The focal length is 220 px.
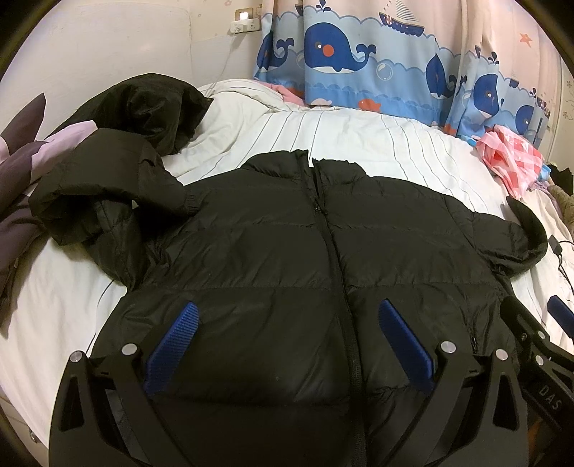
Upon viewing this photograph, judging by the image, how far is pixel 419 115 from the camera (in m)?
0.74

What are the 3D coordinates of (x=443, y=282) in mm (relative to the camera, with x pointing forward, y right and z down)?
(202, 176, 48)

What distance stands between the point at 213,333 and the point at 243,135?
0.57 metres

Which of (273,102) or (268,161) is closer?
(268,161)

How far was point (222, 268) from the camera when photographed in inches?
8.49

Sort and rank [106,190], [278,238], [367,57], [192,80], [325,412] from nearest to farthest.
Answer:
[325,412] < [106,190] < [278,238] < [367,57] < [192,80]

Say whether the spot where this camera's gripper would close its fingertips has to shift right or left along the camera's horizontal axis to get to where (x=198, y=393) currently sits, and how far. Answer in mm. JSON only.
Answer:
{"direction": "left", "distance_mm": 61}

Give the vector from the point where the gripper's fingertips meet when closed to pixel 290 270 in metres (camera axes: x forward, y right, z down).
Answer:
(0.084, 0.004, -0.005)

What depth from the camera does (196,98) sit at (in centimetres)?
44.9

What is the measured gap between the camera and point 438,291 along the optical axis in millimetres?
192

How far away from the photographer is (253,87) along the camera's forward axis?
64.5cm

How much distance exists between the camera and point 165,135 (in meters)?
0.34

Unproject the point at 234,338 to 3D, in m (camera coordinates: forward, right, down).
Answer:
(0.154, -0.039, 0.075)

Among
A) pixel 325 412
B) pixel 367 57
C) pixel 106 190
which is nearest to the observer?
pixel 325 412

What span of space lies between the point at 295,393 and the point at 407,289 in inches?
5.77

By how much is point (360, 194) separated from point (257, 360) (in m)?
0.30

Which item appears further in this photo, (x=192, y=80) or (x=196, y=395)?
(x=192, y=80)

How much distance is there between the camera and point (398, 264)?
225 mm

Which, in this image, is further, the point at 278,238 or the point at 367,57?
the point at 367,57

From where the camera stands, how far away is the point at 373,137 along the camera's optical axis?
55.1 centimetres

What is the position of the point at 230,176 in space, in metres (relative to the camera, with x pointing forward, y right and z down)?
(0.352, -0.092, -0.106)

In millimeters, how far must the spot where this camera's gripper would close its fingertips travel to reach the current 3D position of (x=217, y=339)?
69

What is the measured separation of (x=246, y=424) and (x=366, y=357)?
102mm

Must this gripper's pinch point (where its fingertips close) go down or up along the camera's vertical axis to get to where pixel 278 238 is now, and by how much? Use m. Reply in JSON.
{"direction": "up", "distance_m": 0.037}

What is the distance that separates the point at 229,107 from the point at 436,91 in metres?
0.90

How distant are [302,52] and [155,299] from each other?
1.01 metres

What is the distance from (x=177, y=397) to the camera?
0.11 meters
